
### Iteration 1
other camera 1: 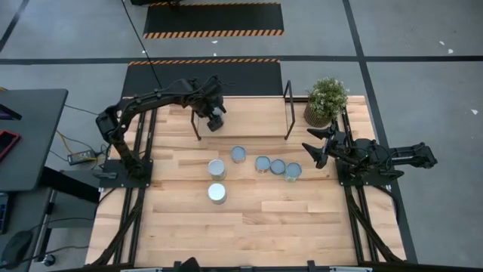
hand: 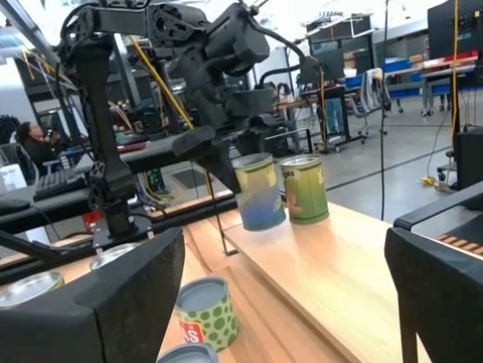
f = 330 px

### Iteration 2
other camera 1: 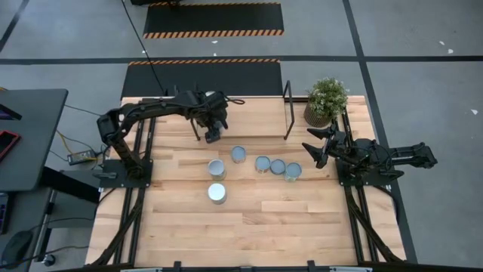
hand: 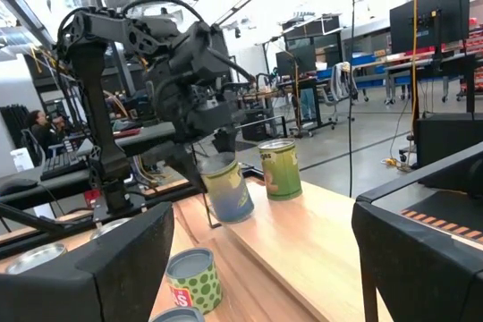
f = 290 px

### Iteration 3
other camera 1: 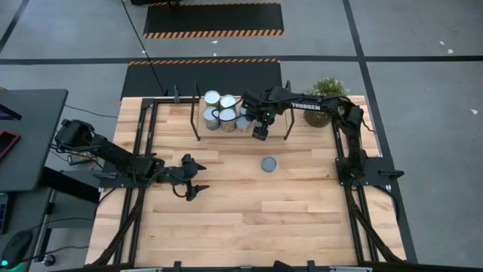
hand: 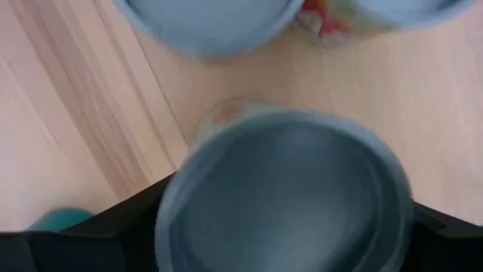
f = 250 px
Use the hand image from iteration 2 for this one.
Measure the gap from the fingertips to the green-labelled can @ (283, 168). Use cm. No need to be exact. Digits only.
40
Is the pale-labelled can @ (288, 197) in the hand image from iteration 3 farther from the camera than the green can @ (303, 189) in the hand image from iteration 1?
nope
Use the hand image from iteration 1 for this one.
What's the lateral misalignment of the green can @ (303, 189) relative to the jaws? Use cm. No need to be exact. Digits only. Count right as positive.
6
